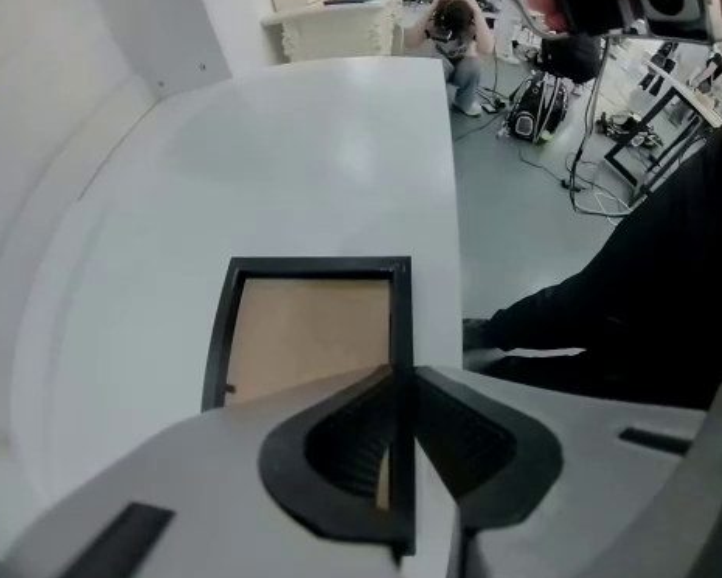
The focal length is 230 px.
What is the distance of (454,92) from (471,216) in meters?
1.144

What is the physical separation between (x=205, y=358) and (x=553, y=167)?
1.766 meters

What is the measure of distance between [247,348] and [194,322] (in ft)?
0.162

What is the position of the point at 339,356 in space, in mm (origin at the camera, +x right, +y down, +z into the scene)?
(-12, 38, 132)

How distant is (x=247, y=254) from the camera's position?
16.6cm

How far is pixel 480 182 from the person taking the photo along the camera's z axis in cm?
108.7

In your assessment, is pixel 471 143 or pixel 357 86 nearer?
pixel 357 86

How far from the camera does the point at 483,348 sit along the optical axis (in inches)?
29.56

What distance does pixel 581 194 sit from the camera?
3.136 ft

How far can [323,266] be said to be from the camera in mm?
143

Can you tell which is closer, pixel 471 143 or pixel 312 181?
pixel 312 181

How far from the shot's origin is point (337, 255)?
153 mm

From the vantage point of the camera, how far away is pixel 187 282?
0.167 metres

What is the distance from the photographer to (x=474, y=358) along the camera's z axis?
755 mm

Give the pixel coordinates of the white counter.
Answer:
(297, 156)

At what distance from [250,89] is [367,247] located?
0.347 m

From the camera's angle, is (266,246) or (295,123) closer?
(266,246)

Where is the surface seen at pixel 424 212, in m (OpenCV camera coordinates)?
(0.044, -0.054, 0.154)
